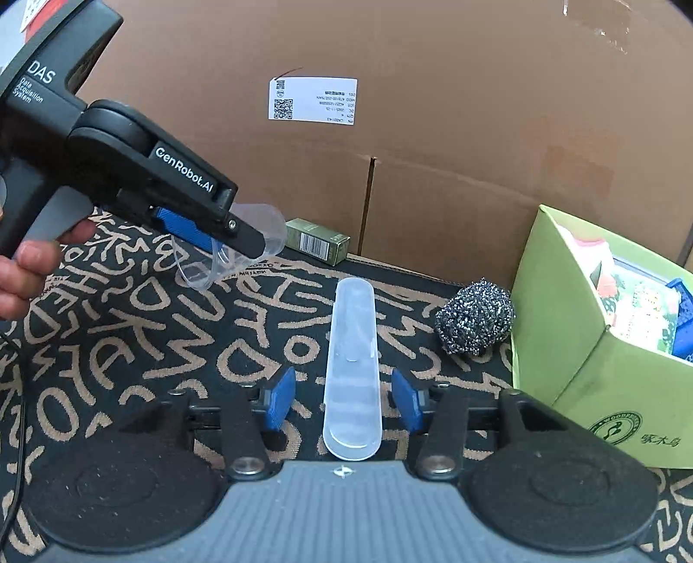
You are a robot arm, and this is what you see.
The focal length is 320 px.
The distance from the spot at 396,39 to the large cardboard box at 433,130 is 3.4 inches.
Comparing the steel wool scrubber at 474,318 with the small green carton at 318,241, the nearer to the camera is the steel wool scrubber.
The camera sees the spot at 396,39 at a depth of 7.8 inches.
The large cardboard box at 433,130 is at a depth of 9.5 inches.
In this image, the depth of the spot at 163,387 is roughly 6.2 inches.
